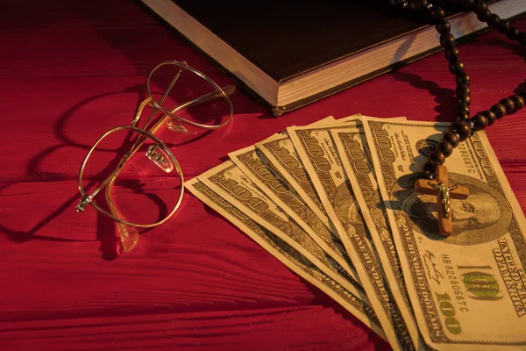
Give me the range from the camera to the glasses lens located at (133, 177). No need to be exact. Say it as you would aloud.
four hundred fifty-eight millimetres
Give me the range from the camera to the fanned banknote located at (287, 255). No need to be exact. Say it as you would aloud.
four hundred twenty-one millimetres
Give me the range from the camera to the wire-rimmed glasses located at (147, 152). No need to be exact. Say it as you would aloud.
four hundred forty-six millimetres
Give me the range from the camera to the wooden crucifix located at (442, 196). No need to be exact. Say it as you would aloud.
four hundred thirty-three millimetres
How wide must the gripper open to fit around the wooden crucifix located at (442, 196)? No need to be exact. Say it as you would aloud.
twenty-nine millimetres
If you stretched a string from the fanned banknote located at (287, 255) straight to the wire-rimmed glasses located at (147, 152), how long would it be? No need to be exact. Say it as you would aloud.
ninety-six millimetres
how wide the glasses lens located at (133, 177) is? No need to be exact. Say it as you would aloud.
fifty-five millimetres
